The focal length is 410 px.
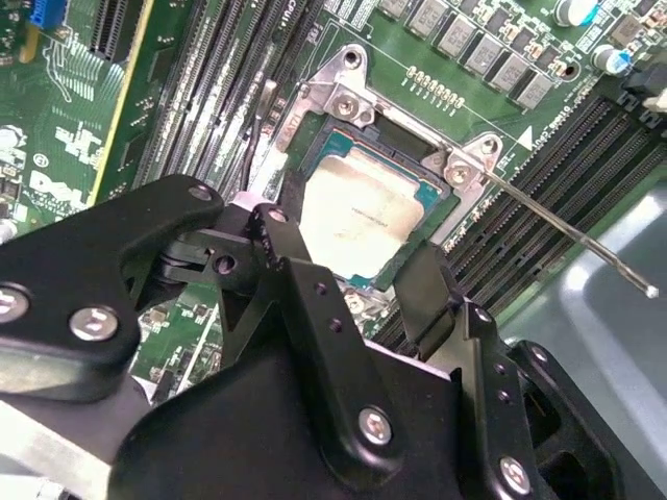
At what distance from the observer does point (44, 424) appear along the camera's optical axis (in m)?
0.053

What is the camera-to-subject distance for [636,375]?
0.131 meters

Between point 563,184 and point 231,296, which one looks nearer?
point 231,296

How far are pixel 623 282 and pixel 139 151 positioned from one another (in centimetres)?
18.0

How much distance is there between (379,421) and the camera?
0.206 ft

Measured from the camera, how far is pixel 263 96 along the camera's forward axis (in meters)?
0.137

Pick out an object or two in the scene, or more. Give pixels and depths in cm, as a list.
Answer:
- lever (590,244): 15.8 cm

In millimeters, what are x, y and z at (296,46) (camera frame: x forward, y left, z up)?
(129, 11, 64)

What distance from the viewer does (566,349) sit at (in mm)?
158

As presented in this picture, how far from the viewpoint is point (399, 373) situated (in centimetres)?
8.5

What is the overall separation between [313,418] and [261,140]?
105 millimetres

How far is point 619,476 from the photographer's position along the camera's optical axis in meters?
0.081

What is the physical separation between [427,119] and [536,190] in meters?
0.050

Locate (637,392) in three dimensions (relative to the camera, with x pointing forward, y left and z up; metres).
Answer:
(0.129, -0.096, -0.046)

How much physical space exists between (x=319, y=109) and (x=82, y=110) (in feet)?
0.272

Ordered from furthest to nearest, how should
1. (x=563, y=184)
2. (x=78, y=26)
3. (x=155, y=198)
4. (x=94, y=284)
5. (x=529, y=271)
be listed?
(x=529, y=271) > (x=563, y=184) > (x=78, y=26) > (x=155, y=198) > (x=94, y=284)

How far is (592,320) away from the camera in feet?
0.507
